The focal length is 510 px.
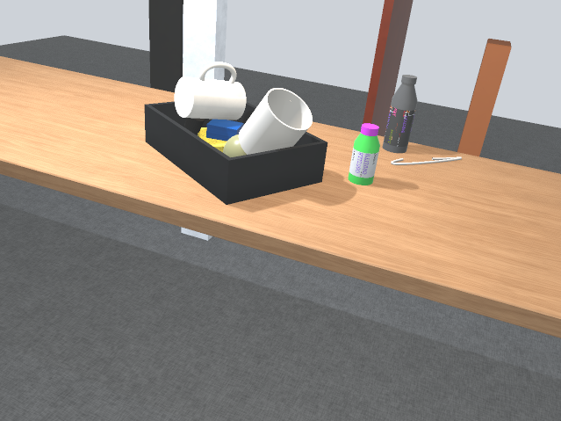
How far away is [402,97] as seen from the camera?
3.398 ft

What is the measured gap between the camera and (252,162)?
79.3cm

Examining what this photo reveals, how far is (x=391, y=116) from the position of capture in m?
1.061

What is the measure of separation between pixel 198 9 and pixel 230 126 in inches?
46.61

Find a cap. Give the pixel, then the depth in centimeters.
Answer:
[194, 124], 97.2 centimeters

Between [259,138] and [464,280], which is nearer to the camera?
[464,280]

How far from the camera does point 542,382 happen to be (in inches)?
70.39

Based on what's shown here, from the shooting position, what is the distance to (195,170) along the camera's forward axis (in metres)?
0.857

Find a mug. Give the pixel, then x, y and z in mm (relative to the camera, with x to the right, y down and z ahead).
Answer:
(210, 96), at (-127, -206, 923)

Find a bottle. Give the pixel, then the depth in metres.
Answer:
(401, 116), 1.048 metres

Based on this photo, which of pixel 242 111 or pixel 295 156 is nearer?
pixel 295 156

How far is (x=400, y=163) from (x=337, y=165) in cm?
13.4

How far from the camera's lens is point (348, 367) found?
1.761 m

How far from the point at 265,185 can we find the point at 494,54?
1707 millimetres

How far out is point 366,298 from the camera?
2.125m

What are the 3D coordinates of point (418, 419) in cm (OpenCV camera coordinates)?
(42.9, 65.0, 159.2)

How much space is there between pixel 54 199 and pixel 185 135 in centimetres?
202.3

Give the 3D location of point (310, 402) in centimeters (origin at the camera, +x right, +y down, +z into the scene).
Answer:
(9.4, 60.3, 161.2)

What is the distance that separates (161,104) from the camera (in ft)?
3.213
